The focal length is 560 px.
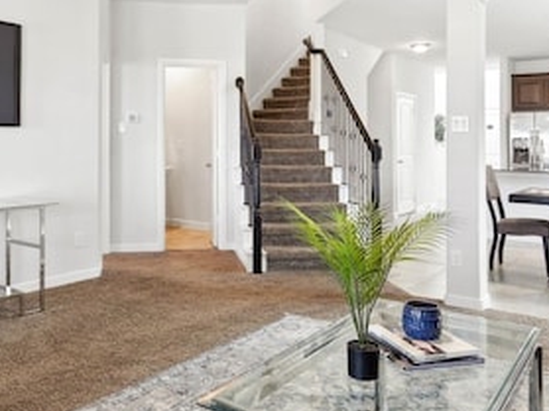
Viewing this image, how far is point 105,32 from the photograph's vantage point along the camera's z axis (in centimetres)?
523

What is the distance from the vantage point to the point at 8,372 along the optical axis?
289cm

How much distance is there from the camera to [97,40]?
467cm

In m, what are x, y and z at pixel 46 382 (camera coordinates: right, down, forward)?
(-1.12, 0.85, 2.79)

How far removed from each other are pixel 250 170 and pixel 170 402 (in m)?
3.15

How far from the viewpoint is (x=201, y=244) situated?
6.55 metres

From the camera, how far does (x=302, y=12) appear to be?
7.17 metres

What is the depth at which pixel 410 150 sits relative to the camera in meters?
9.87

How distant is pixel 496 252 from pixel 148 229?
360 centimetres

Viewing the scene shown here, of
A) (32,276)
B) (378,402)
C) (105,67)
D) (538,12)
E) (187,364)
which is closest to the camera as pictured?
(378,402)

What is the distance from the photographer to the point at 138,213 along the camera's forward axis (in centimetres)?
594

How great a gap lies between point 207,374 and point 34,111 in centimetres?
259

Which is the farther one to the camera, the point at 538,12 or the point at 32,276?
the point at 538,12

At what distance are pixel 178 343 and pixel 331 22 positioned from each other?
512 centimetres

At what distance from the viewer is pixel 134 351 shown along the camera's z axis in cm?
323

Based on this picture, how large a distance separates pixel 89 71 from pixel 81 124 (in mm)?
468

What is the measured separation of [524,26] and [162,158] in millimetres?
4697

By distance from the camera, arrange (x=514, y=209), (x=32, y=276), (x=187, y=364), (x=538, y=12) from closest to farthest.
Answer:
(x=187, y=364) < (x=32, y=276) < (x=538, y=12) < (x=514, y=209)

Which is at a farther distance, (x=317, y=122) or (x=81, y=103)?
(x=317, y=122)

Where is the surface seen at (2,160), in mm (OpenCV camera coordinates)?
(-2052, -345, 4081)

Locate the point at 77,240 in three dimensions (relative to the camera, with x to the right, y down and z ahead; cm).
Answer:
(-166, 28, 467)

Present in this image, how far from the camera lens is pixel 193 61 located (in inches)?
236

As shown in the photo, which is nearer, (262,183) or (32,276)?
(32,276)
